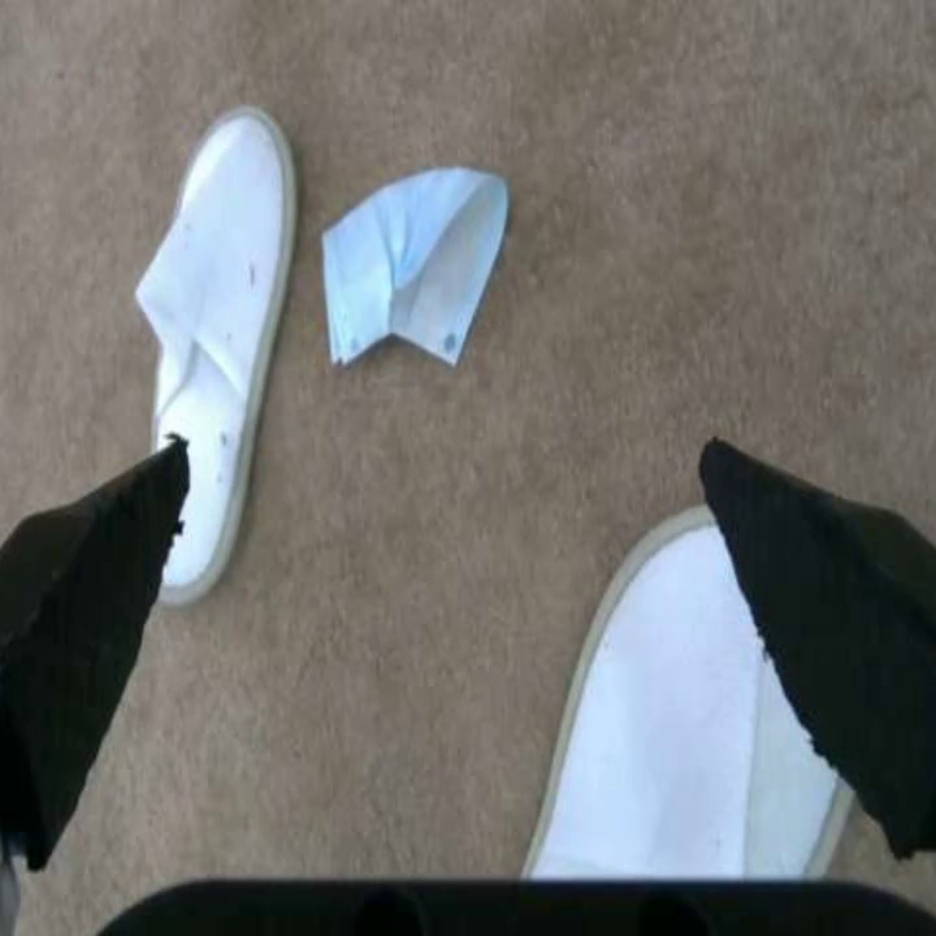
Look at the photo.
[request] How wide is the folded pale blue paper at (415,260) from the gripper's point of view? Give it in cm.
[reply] Just about 10.8 cm.
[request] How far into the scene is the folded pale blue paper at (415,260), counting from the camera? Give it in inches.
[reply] 14.5 in or so.
